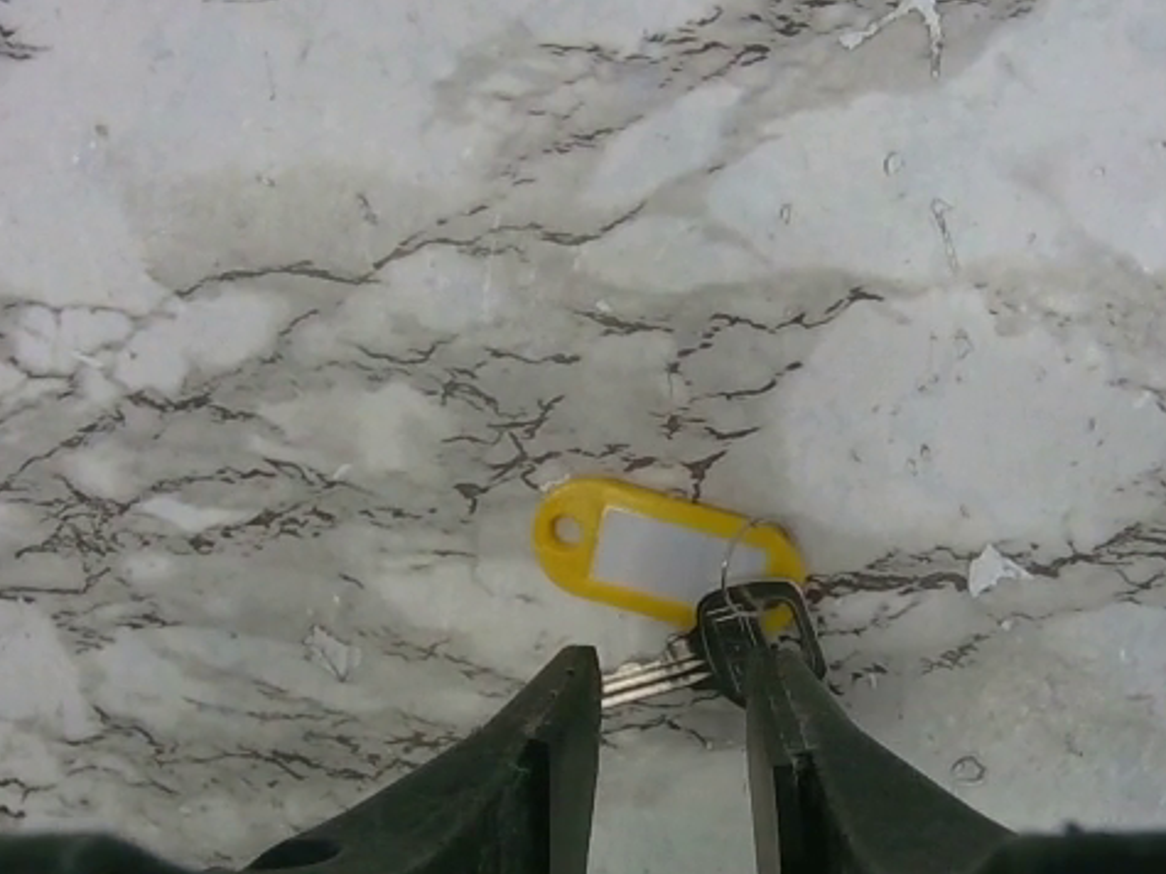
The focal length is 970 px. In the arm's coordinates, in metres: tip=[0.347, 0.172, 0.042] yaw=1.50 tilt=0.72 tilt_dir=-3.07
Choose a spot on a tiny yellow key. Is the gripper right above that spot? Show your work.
Tiny yellow key: pixel (622, 543)
Going straight down, the gripper lands at: (691, 628)
Error right in the picture: about -0.013 m
Error up in the picture: about 0.014 m
Picture right, in the arm's axes = (cos(yaw), sin(yaw)) = (cos(1.50), sin(1.50)) = (0.071, 0.997)
Picture up, in the arm's axes = (-sin(yaw), cos(yaw)) = (-0.997, 0.071)
Move = error right * picture right + error up * picture up = -0.013 * (0.071, 0.997) + 0.014 * (-0.997, 0.071) = (-0.015, -0.012) m
New position = tip + move = (0.347, 0.172) + (-0.015, -0.012) = (0.332, 0.160) m
Distance to move = sqrt((-0.015)^2 + (-0.012)^2) = 0.019 m
Lined up (within 0.02 m)? 0.019 < 0.02, so yes
